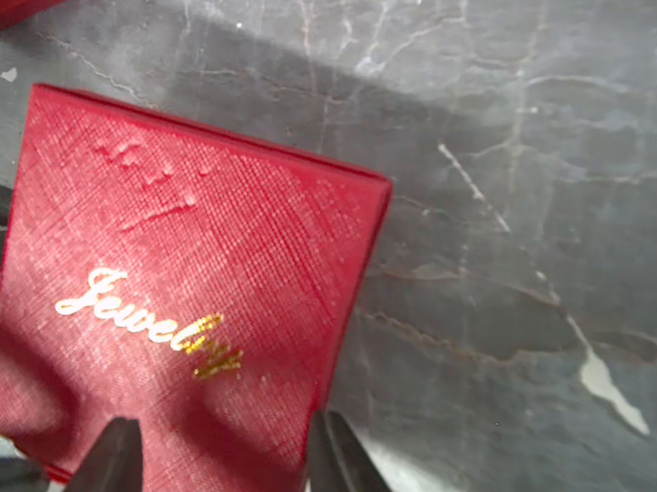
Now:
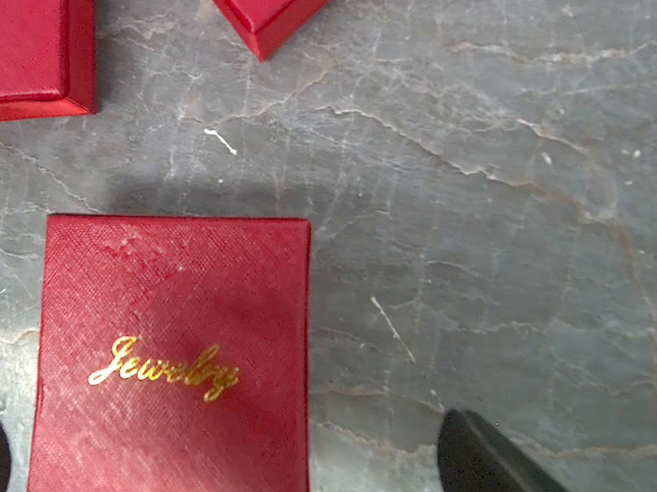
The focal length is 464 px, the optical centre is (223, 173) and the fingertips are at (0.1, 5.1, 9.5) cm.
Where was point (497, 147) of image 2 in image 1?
out of view
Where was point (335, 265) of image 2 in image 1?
[384, 106]
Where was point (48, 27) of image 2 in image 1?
out of view
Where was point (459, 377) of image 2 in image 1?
[586, 253]
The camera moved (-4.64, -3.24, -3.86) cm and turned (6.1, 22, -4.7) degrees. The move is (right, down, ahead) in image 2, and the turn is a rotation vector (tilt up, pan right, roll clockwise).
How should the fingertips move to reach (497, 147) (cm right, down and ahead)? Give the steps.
Match in image 1: out of view, so can't triangulate
Depth ≈ 16.5 cm
Right of the camera = (x − centre x) × depth ÷ focal length = (497 − 223) × 16.5 ÷ 464 = 9.7 cm
Down from the camera = (y − centre y) × depth ÷ focal length = (147 − 173) × 16.5 ÷ 464 = -0.9 cm
From the fingertips = (right, down, depth) − fingertips = (9.7, -0.9, 16.5) − (0.1, 5.1, 9.5) = (9.6, -6.0, 7.0) cm
Between the fingers? no
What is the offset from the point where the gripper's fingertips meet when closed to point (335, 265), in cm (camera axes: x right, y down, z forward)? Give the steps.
Match in image 1: (384, 106)
Lens distortion: small
With the camera's turn undone = (384, 106) rotated by (-6.1, -22, 4.7) degrees = (202, 164)
Parallax in x = 202 − 335 = -133 px
Pixels from centre = 202 − 223 = -21 px
Depth = (focal length × move right − pixels from centre × move ahead) ÷ parallax = (464 × (-4.64) − (-21) × (-3.86)) ÷ (-133) = (-2152.96 − 81.06) ÷ (-133) = -2234.02 ÷ (-133) = 16.8 cm
Right of the camera ≈ 4.1 cm
Down from the camera ≈ 3.1 cm
From the fingertips = (right, down, depth) − fingertips = (4.1, 3.1, 16.8) − (0.1, 5.1, 9.5) = (4.0, -2.0, 7.3) cm
Between the fingers? no
